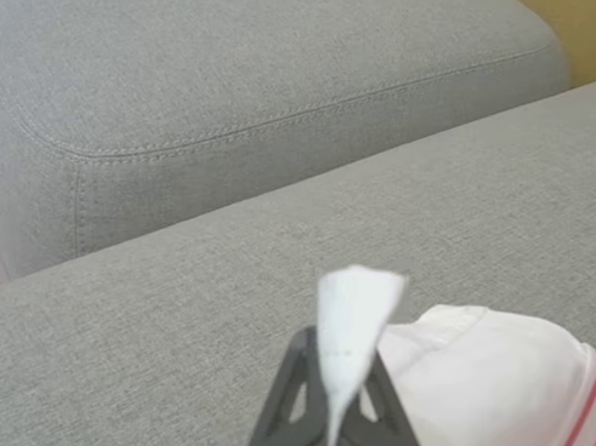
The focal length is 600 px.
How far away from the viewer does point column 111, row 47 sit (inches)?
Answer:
19.1
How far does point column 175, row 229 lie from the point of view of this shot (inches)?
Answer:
12.7
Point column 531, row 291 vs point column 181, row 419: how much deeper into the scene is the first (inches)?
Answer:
2.0
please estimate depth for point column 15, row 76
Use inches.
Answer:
19.0
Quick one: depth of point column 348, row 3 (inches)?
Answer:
22.4
